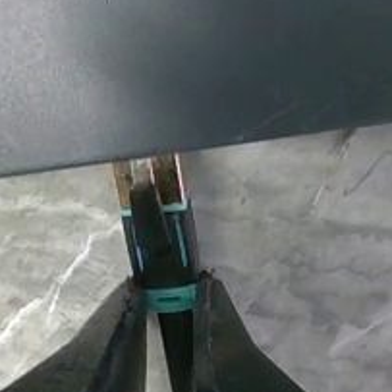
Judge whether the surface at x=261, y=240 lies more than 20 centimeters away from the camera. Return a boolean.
false
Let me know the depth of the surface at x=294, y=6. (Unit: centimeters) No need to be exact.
It's 11 centimeters away.
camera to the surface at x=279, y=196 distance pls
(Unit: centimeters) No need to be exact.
About 14 centimeters from the camera.
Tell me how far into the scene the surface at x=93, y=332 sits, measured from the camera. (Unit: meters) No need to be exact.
Approximately 0.11 meters.
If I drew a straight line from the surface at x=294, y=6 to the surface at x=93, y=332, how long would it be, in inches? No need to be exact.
About 2 inches.
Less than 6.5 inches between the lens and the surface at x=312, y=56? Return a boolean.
true
